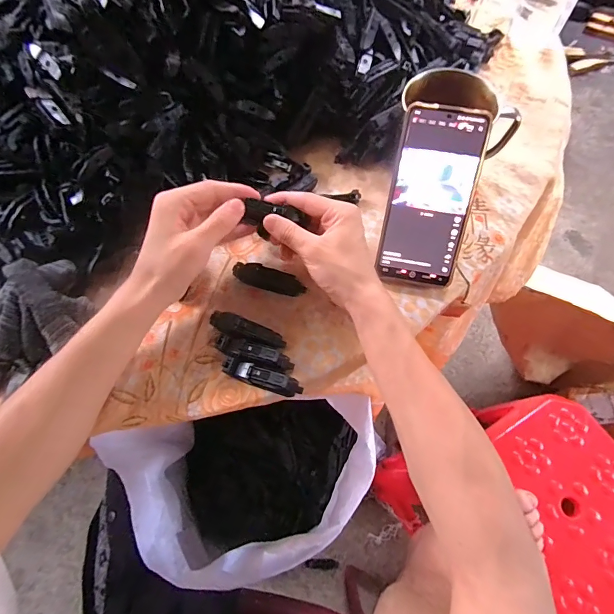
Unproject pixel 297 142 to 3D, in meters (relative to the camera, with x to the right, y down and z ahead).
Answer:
(-0.011, -0.195, 0.446)

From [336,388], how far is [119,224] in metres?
0.286

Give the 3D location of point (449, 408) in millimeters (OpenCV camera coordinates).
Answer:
(111, 79, 292)

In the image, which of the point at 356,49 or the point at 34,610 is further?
the point at 34,610

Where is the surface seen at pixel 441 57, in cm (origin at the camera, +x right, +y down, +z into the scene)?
(18.0, -33.3, 50.0)

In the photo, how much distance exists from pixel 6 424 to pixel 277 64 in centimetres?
42.4

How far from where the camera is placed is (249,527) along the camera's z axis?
0.530 meters

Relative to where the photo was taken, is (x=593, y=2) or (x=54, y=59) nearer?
(x=54, y=59)

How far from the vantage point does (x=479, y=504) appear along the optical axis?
0.867ft

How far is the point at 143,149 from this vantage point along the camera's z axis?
0.407 metres

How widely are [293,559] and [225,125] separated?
49.4cm

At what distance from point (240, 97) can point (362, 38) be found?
15.0 cm

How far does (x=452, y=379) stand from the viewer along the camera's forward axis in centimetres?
112.0

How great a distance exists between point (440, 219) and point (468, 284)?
0.079m

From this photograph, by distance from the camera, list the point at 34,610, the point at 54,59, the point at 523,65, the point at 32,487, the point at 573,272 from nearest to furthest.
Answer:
the point at 32,487 < the point at 54,59 < the point at 523,65 < the point at 34,610 < the point at 573,272

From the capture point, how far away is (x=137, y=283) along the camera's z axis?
0.313m

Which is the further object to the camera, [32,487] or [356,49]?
[356,49]

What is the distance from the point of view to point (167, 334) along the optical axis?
1.224 feet

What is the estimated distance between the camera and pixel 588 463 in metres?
0.603

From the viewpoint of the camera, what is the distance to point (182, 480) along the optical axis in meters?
0.569

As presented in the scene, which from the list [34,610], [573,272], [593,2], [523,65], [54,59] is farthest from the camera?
[593,2]

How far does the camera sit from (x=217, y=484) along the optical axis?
56.4cm

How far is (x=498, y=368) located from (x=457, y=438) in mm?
948
